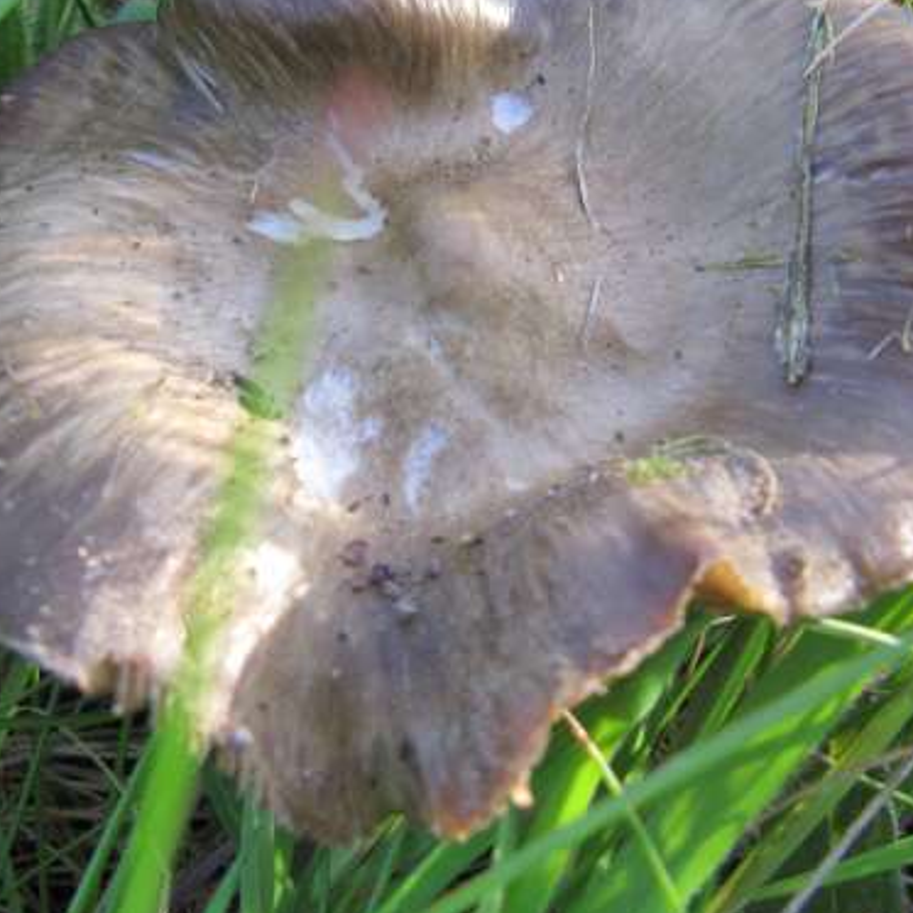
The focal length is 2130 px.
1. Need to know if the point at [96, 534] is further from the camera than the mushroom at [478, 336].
nope
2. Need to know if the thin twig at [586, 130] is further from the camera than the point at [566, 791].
yep
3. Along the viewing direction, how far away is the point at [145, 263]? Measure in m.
about 0.225 m
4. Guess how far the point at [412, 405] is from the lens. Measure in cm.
about 22.0 cm
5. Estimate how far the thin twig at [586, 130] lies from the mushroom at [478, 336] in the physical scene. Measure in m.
about 0.030 m
